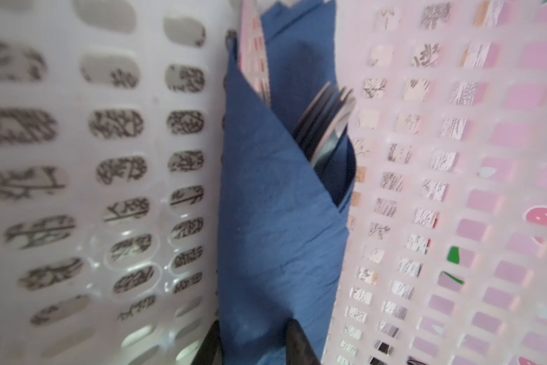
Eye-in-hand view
[request] Please state the horizontal and vertical adjustment that aligns the gripper's axis with the napkin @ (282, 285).
a. right 0.01 metres, down 0.03 metres
b. right 0.01 metres, up 0.03 metres
[reply] b. right 0.01 metres, up 0.03 metres
